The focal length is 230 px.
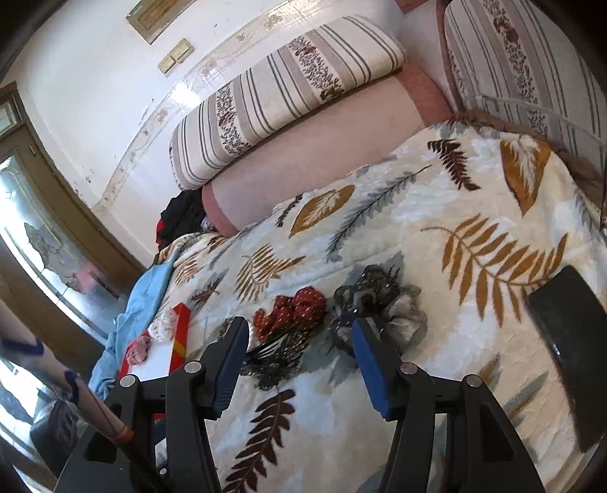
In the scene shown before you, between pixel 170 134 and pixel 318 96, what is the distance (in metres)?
0.733

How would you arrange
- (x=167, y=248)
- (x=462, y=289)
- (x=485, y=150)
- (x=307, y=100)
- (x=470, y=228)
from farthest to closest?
(x=167, y=248) > (x=307, y=100) > (x=485, y=150) > (x=470, y=228) > (x=462, y=289)

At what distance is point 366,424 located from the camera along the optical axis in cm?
15.5

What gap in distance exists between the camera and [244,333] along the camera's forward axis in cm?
10.5

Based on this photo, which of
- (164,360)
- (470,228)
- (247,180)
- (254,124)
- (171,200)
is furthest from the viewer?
(171,200)

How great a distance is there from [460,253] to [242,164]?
0.583 m

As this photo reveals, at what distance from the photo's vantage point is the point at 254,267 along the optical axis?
0.458 meters

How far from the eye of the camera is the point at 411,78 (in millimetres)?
399

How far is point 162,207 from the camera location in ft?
3.457

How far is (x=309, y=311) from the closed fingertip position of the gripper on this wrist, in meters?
0.127

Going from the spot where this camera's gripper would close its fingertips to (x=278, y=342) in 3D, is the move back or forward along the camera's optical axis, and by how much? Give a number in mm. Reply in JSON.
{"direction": "forward", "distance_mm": 119}

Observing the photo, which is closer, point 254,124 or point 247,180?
point 254,124

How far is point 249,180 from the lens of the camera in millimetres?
624

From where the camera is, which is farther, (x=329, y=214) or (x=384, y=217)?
(x=329, y=214)

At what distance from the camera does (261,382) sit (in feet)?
0.833

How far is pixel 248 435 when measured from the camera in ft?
0.658

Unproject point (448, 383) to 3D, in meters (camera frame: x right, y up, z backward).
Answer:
(0.054, -0.044, -0.063)

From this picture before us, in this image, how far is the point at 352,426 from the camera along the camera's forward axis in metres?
0.161

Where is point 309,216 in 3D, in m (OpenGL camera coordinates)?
(0.019, 0.090, -0.463)

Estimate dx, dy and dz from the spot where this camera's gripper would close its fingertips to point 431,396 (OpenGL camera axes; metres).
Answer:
(0.041, -0.007, 0.073)

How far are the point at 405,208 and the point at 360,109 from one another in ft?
1.074

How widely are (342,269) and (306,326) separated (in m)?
0.102

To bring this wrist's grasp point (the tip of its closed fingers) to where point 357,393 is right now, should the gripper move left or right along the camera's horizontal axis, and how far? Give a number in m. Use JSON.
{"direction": "right", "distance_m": 0.051}

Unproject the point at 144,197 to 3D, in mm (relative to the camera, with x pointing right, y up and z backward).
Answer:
(-841, 349, -1026)

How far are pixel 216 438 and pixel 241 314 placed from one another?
208mm

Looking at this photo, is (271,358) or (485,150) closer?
(271,358)

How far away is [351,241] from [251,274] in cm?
20.7
